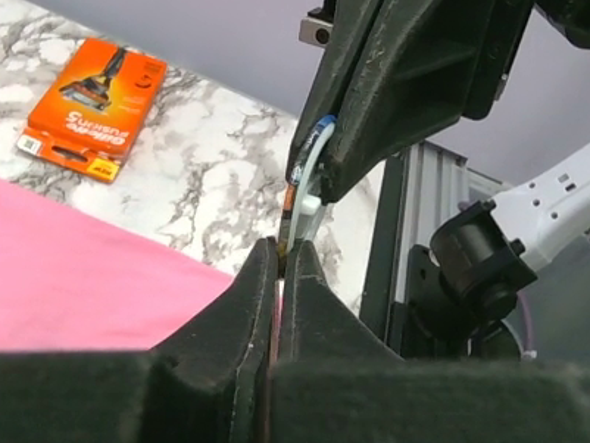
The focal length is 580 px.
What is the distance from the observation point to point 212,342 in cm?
8.5

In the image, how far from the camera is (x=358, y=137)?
0.478 feet

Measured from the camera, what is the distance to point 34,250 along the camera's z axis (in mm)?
500

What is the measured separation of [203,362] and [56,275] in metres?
0.457

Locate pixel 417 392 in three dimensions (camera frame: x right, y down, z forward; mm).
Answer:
(7, 10, 33)

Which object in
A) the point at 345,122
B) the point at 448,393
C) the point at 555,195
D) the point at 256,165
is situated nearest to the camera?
the point at 448,393

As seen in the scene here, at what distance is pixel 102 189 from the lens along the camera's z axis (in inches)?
22.58

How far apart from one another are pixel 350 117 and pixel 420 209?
603 mm

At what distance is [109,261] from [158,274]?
4.4 centimetres

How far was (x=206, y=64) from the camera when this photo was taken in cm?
80.4

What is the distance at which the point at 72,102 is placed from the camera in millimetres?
605

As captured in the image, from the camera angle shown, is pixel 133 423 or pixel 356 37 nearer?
pixel 133 423

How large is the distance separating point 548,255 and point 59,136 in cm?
47.3

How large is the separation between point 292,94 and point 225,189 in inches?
9.33

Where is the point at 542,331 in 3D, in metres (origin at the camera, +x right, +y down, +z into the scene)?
(0.279, 0.124, 0.649)

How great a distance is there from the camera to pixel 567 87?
28.46 inches

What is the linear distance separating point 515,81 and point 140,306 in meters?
0.545

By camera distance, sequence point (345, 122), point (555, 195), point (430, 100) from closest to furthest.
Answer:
point (345, 122) < point (430, 100) < point (555, 195)

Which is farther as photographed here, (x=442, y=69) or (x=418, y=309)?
(x=418, y=309)

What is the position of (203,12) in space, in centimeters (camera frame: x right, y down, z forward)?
(-12.2, -27.9, 75.3)

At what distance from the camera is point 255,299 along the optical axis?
103mm

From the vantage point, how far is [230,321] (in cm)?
9.3

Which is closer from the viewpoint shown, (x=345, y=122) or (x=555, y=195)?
(x=345, y=122)
